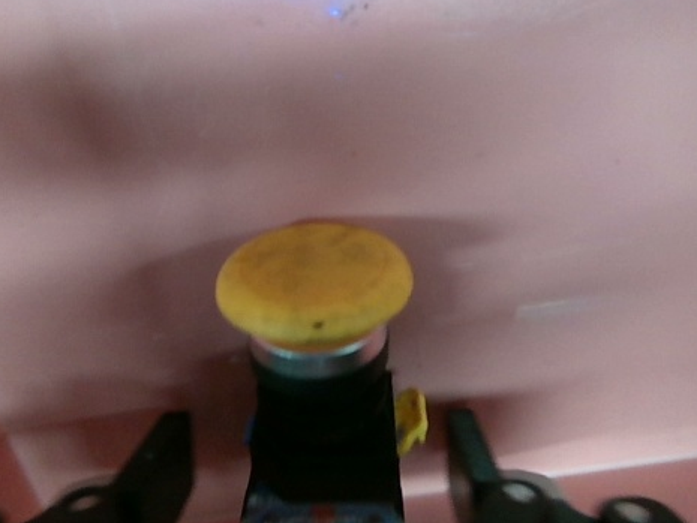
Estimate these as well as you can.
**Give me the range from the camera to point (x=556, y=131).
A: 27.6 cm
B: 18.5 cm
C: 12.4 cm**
C

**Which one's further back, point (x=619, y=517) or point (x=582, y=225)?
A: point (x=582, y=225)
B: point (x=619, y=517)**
A

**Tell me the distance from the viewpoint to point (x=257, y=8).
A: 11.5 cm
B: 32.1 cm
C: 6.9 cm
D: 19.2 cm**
A

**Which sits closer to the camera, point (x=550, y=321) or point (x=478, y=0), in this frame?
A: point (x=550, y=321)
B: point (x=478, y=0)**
B

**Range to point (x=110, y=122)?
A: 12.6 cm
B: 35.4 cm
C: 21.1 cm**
A

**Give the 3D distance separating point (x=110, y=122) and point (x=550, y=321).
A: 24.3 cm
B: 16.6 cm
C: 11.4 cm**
C

